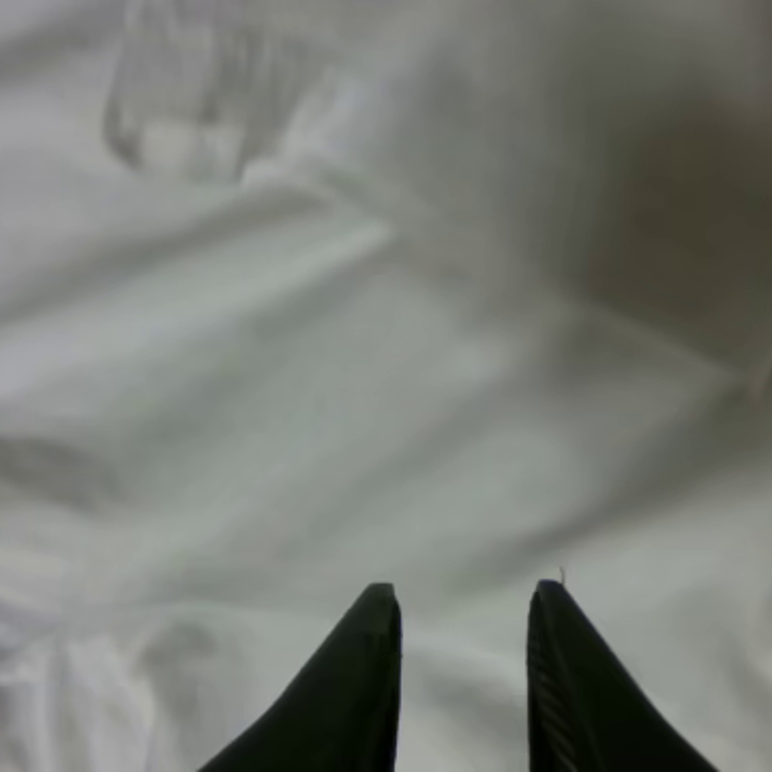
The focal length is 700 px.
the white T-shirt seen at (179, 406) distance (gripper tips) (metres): 0.111
